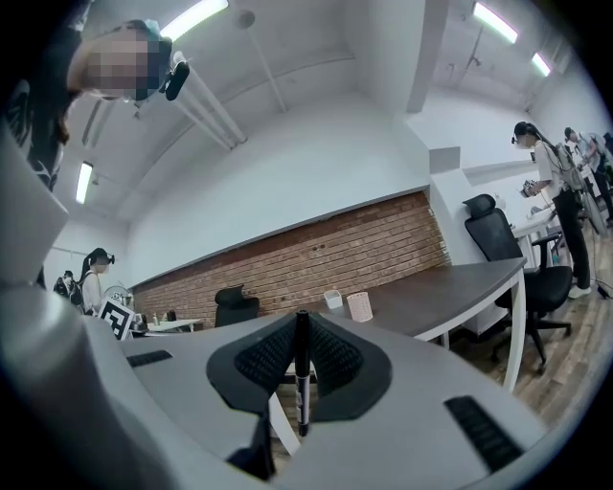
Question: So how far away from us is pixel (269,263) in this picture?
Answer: about 1.34m

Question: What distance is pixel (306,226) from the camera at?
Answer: about 1.33m

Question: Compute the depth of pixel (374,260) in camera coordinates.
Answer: about 1.13m

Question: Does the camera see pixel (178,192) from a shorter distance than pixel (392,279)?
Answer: no

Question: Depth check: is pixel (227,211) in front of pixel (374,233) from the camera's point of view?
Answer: no

